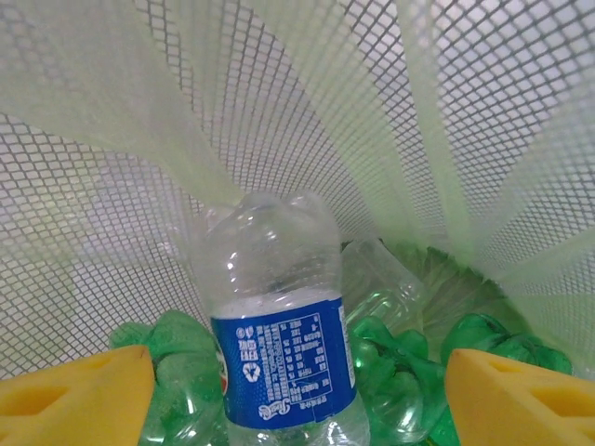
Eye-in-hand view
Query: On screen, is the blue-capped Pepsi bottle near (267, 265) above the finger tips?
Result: yes
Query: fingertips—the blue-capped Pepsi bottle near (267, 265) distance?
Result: around 5.4 centimeters
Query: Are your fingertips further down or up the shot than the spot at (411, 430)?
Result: up
